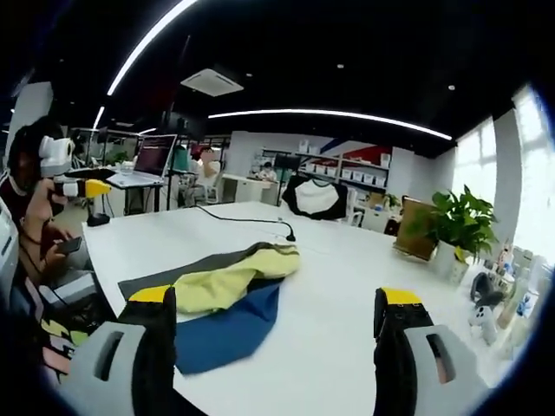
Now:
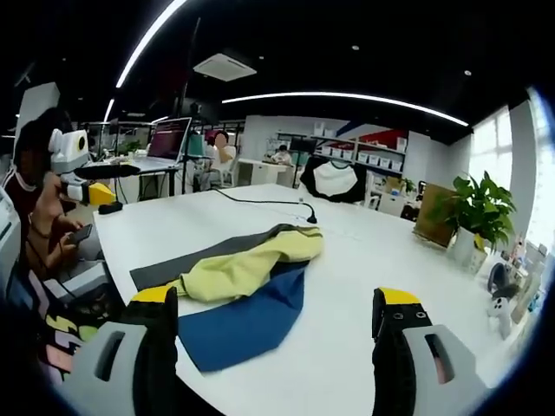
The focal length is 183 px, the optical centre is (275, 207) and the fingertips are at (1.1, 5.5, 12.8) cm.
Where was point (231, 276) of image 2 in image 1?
[211, 290]
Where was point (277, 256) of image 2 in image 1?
[253, 273]
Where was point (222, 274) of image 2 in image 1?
[202, 288]
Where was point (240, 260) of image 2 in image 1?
[219, 276]
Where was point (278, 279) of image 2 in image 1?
[254, 294]
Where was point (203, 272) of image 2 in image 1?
[184, 286]
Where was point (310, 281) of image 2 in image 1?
[285, 296]
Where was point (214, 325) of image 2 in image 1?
[194, 334]
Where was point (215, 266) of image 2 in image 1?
[195, 281]
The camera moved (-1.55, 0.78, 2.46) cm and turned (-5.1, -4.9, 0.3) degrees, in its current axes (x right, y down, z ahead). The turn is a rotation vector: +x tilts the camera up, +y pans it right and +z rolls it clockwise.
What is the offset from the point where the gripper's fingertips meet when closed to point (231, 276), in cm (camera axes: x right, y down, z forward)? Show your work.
In image 1: (211, 290)
Lens distortion: too large to triangulate
Depth by eye ≈ 25.8 cm
Right of the camera ≈ -6.5 cm
Down from the camera ≈ 10.4 cm
Offset = (right, down, depth) - fingertips = (-6.5, 10.4, 25.8) - (1.1, 5.5, 12.8) = (-7.6, 4.9, 13.0) cm
Between the fingers? no
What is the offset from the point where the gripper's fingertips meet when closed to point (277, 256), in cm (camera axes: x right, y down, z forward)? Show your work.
In image 1: (253, 273)
Lens distortion: small
Without the rotation = (253, 273) rotated by (5.1, 4.9, -0.3) degrees = (269, 255)
Parallax in x = 269 - 277 = -8 px, too small to triangulate
Depth by eye ≈ 31.3 cm
Right of the camera ≈ 0.5 cm
Down from the camera ≈ 8.5 cm
Offset = (right, down, depth) - fingertips = (0.5, 8.5, 31.3) - (1.1, 5.5, 12.8) = (-0.6, 3.0, 18.5) cm
Between the fingers? no
